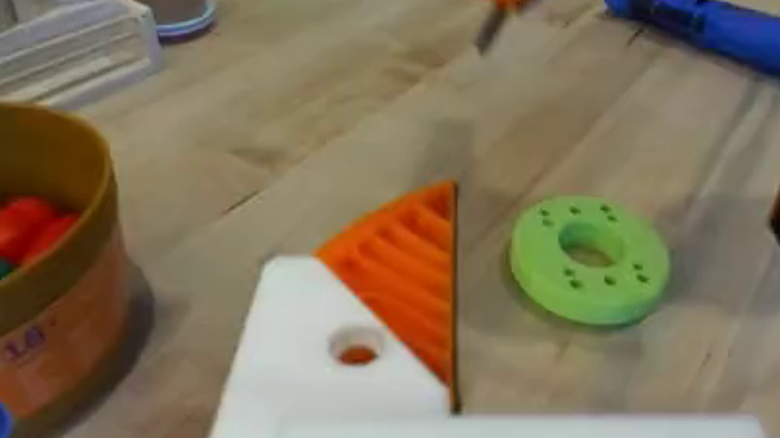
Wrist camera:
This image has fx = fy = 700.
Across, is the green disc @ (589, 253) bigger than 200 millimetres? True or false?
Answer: false
